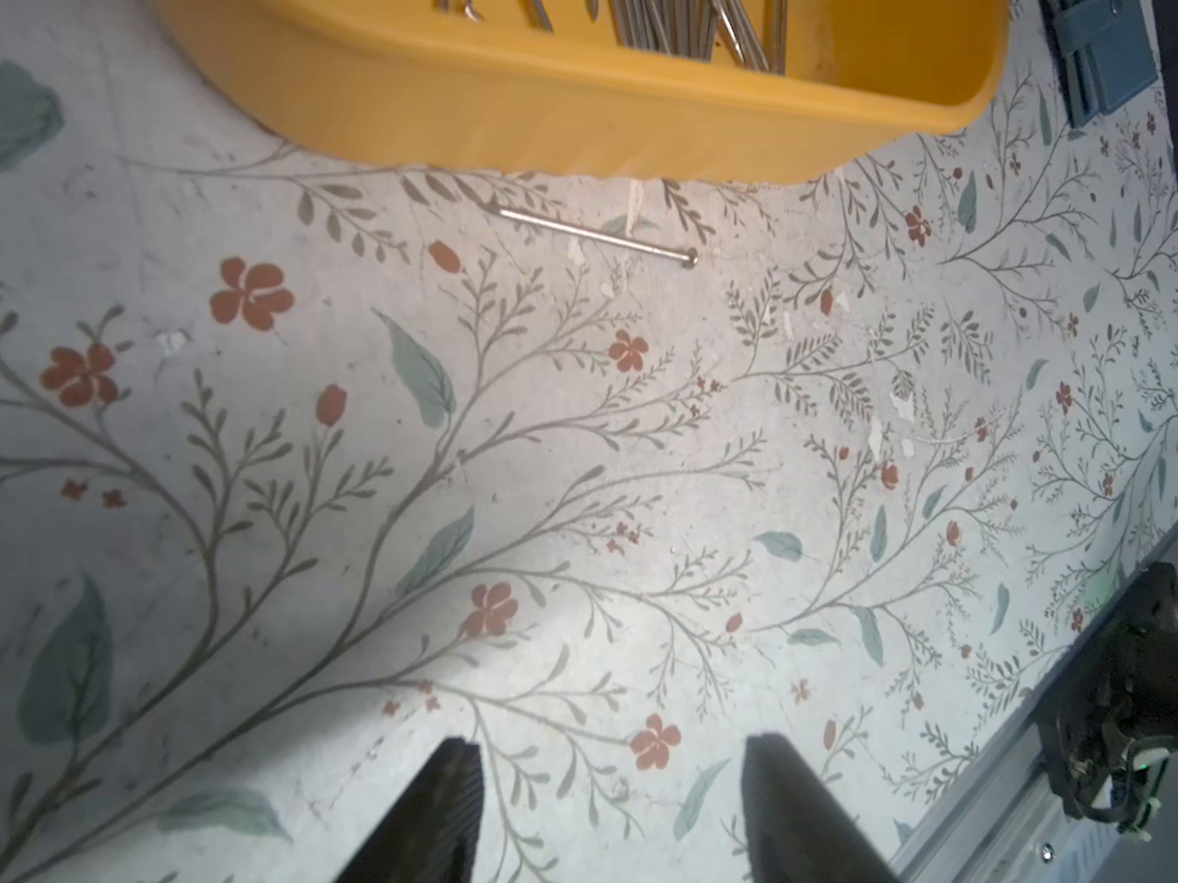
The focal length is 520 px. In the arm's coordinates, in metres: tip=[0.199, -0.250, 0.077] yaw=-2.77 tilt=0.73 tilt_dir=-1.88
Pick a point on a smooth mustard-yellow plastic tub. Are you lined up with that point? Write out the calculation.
Smooth mustard-yellow plastic tub: at (386, 82)
Where the gripper would land if it went straight down: (499, 669)
Error right in the image ≈ -0.039 m
Error up in the image ≈ 0.115 m
Image right, in the arm's axes = (cos(yaw), sin(yaw)) = (cos(-2.77), sin(-2.77)) = (-0.932, -0.363)
Image up, in the arm's axes = (-sin(yaw), cos(yaw)) = (0.363, -0.932)
Move = error right × image right + error up × image up = -0.039 × (-0.932, -0.363) + 0.115 × (0.363, -0.932) = (0.078, -0.093) m
Target = tip + move = (0.199, -0.250) + (0.078, -0.093) = (0.277, -0.343) m
Distance to move = √(0.078² + (-0.093)²) = 0.121 m
Lined up (within 0.02 m)? 0.121 ≥ 0.02, so no
